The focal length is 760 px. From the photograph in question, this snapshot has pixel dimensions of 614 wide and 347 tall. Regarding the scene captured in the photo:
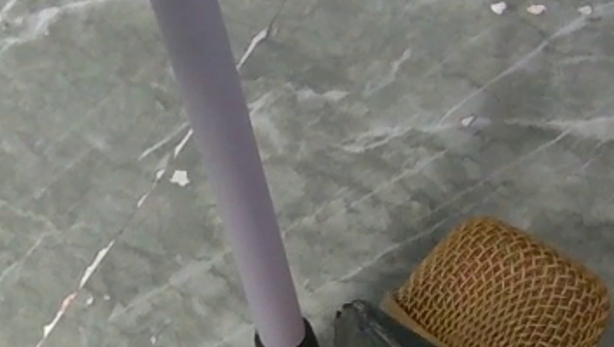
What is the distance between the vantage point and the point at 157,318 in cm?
26.8

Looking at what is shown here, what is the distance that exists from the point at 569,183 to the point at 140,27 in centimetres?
17.9

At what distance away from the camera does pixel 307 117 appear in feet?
0.858

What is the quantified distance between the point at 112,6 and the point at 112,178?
0.079 m

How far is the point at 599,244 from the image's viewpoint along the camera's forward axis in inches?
8.25

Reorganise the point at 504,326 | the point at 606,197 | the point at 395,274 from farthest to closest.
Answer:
1. the point at 395,274
2. the point at 606,197
3. the point at 504,326

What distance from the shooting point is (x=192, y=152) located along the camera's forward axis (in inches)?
11.08

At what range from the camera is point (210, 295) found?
0.261 meters

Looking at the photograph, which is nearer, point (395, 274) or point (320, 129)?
point (395, 274)

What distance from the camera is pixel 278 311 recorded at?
0.203 m

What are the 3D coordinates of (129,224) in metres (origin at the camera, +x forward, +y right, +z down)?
(0.287, -0.069, 0.020)

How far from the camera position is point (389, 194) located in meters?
0.240

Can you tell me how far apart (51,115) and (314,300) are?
0.512 feet

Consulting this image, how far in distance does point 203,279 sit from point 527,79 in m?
0.122

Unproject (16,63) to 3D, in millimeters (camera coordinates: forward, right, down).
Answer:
(344, -137, -52)

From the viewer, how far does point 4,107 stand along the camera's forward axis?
342mm

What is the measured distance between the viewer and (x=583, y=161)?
0.217 m

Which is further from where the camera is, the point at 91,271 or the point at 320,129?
the point at 91,271

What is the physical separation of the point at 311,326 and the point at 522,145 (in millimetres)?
82

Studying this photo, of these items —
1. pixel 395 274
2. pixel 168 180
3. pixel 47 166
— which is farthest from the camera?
pixel 47 166

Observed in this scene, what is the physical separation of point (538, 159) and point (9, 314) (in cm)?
21.6

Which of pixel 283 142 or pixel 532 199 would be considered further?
pixel 283 142

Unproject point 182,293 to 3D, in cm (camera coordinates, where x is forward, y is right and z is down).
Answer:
(26.6, -4.5, 4.3)
